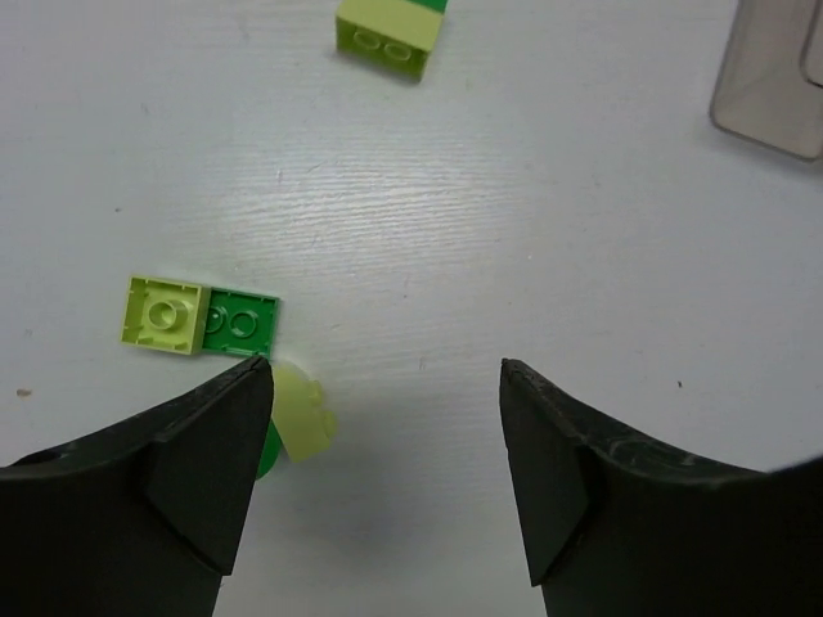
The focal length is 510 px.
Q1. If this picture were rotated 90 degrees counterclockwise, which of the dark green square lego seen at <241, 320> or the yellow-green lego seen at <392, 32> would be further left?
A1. the yellow-green lego

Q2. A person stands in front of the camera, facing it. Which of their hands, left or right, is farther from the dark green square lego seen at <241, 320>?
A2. left

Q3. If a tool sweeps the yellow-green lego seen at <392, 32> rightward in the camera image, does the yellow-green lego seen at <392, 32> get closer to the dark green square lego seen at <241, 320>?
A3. no

